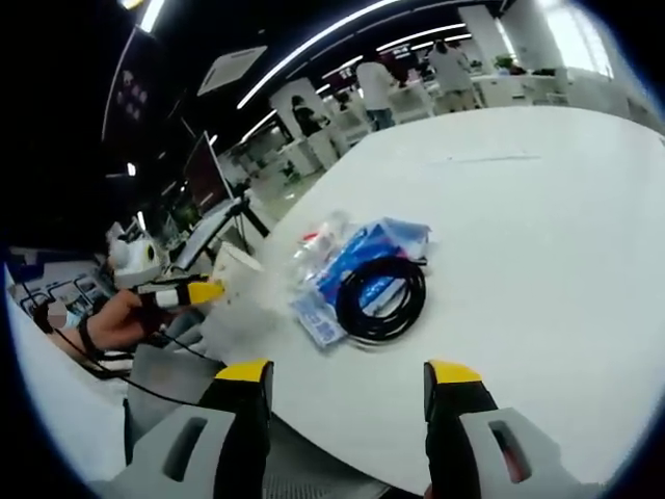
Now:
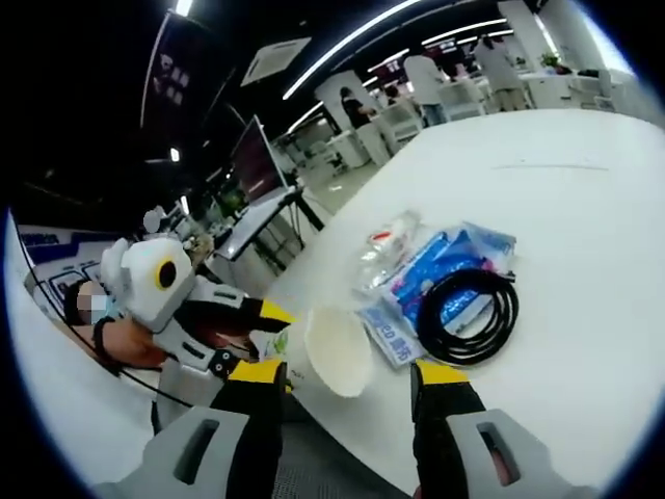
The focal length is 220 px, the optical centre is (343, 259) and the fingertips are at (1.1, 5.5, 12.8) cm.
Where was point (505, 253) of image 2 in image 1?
[419, 241]
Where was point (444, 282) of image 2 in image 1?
[359, 270]
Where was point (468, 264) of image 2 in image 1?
[383, 253]
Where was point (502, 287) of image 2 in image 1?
[413, 270]
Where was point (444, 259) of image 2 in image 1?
[361, 251]
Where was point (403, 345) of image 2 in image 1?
[328, 328]
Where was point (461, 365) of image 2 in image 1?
[377, 341]
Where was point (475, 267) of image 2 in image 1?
[390, 256]
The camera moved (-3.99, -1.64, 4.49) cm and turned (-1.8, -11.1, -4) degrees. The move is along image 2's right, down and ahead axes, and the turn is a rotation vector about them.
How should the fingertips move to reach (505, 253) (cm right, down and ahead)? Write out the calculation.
Same point in image 1: (419, 241)
Lens distortion: too large to triangulate
Depth by eye ≈ 21.7 cm
Right of the camera ≈ 19.9 cm
Down from the camera ≈ -0.7 cm
Offset = (right, down, depth) − fingertips = (19.9, -0.7, 21.7) − (1.1, 5.5, 12.8) = (18.8, -6.2, 8.9) cm
Between the fingers? no
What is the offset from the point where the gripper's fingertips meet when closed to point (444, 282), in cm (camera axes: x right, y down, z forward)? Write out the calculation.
Same point in image 1: (359, 270)
Lens distortion: too large to triangulate
Depth by eye ≈ 23.4 cm
Right of the camera ≈ 11.6 cm
Down from the camera ≈ 2.7 cm
Offset = (right, down, depth) − fingertips = (11.6, 2.7, 23.4) − (1.1, 5.5, 12.8) = (10.5, -2.8, 10.6) cm
Between the fingers? no
